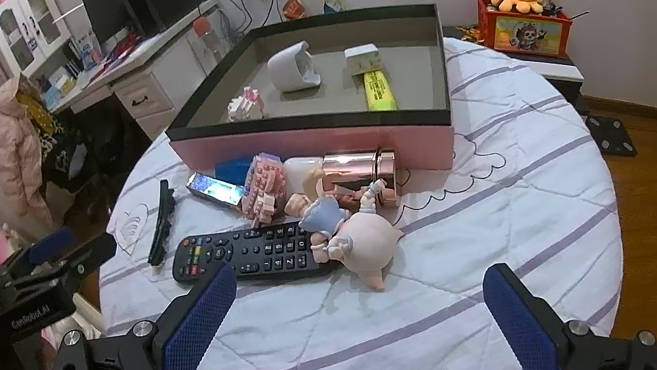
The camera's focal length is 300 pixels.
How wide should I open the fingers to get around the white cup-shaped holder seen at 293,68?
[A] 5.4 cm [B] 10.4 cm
A
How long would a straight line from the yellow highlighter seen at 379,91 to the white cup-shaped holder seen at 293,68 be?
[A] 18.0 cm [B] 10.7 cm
B
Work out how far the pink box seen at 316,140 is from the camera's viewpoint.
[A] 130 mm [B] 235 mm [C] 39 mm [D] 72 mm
B
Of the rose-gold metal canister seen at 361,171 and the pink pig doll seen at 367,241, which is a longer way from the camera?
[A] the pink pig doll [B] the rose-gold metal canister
B
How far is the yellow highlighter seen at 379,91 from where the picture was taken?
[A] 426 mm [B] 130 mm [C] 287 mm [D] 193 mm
C
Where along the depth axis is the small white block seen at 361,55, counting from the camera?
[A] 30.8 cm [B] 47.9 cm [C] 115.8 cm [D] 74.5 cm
A
